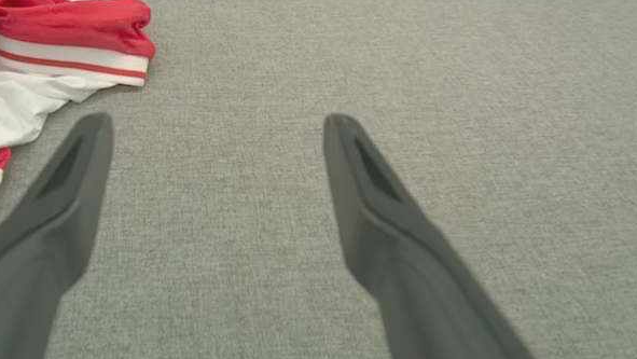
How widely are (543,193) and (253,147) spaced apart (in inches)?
5.09

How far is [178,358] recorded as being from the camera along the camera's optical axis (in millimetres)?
177

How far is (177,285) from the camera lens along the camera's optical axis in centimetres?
19.2

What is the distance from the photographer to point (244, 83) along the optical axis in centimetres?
27.2

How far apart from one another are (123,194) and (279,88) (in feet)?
0.340

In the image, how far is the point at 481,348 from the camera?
7.3 centimetres

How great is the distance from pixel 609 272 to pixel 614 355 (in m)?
0.036

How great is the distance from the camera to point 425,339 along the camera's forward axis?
0.249 ft

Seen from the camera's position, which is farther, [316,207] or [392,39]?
[392,39]

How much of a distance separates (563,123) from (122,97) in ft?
0.736

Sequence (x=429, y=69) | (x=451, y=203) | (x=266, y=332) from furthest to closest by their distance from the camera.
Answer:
(x=429, y=69), (x=451, y=203), (x=266, y=332)

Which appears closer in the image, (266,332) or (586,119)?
(266,332)

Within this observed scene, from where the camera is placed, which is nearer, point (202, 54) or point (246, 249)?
point (246, 249)

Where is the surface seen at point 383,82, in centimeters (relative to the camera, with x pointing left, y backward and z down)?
(-3.4, -29.5, -5.3)

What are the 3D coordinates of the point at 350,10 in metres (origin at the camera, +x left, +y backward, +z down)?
(-0.021, -0.344, -0.110)

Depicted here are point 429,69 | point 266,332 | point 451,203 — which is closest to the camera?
point 266,332

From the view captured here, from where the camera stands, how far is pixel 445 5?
0.366 metres

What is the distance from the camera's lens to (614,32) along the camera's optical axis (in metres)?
0.380

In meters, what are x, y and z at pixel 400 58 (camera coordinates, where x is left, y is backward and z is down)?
(-0.046, -0.314, -0.070)

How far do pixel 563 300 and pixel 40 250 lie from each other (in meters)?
0.203

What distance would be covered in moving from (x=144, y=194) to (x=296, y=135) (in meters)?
0.078

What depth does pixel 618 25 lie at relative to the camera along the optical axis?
0.388 m

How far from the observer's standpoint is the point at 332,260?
0.213 metres
